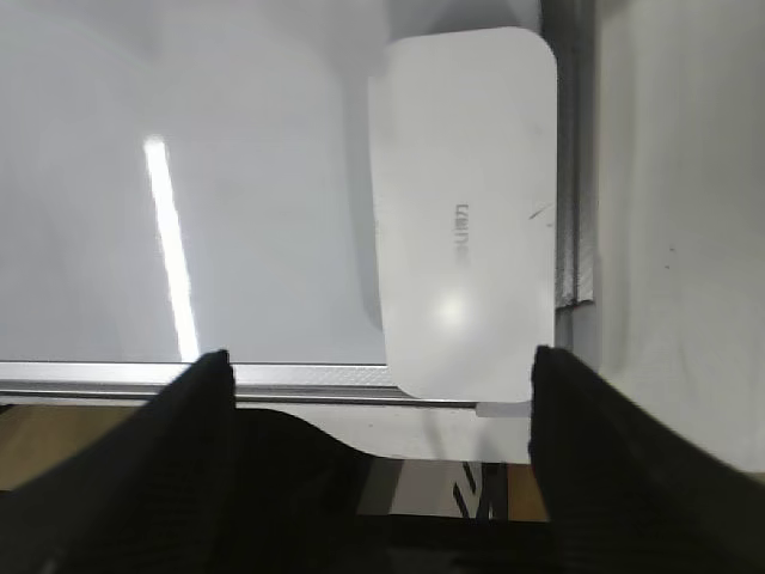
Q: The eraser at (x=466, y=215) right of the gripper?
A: Yes.
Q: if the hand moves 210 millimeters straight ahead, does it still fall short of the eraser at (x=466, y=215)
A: No.
